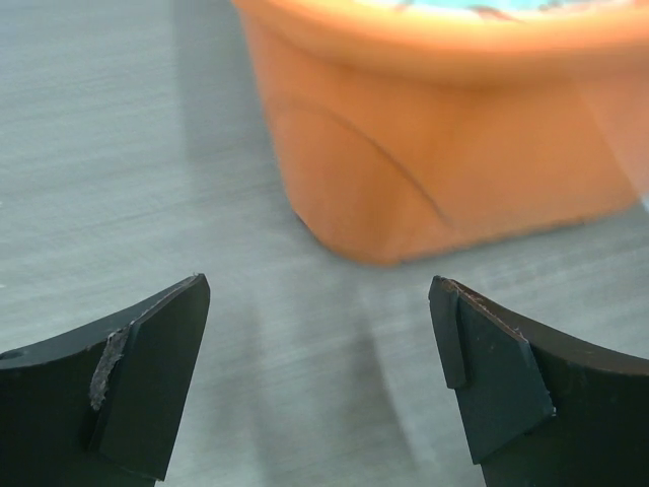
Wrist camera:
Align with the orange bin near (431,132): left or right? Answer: right
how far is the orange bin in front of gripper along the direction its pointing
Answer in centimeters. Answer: 1.9 centimeters
